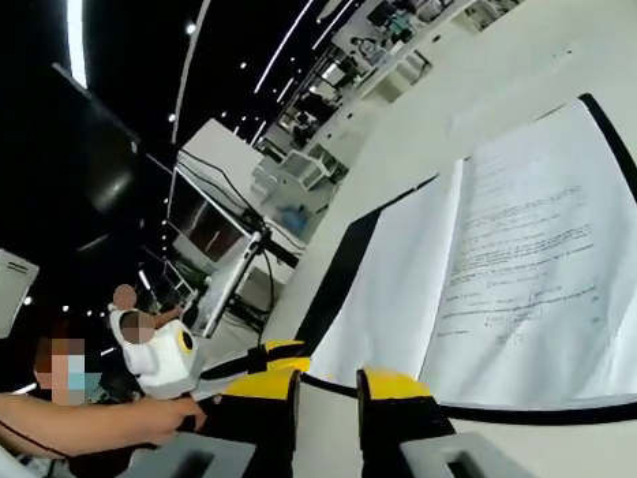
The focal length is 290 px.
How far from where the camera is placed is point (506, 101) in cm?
33.9

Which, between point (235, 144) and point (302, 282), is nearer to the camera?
point (302, 282)

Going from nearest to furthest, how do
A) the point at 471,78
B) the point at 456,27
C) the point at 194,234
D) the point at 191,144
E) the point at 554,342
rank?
the point at 554,342 < the point at 471,78 < the point at 194,234 < the point at 456,27 < the point at 191,144

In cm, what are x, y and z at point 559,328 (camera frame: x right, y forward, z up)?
(14.7, 12.3, -5.3)

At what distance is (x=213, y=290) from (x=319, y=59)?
5833mm

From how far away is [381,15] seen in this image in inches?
169.88

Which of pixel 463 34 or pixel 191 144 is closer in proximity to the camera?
pixel 463 34

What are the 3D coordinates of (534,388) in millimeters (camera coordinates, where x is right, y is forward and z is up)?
(126, 116, -86)

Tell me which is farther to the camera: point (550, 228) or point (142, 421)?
point (142, 421)

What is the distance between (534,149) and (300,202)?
12.132ft

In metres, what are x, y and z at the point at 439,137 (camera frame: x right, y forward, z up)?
(0.225, 0.480, 0.191)

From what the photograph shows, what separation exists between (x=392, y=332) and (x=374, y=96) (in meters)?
2.860

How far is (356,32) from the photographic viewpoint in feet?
15.726

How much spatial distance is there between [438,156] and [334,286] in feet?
0.910

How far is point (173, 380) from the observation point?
0.241 m

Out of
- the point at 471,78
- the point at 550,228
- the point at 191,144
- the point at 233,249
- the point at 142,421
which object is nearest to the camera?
the point at 550,228

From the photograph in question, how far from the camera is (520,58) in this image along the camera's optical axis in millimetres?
363

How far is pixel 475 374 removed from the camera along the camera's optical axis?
0.160m

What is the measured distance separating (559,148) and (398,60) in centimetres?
247.8

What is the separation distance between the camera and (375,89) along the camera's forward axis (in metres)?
2.678

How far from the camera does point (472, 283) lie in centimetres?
21.5

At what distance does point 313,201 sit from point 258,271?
1.785 metres

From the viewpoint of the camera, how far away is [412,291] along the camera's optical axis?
0.282 m
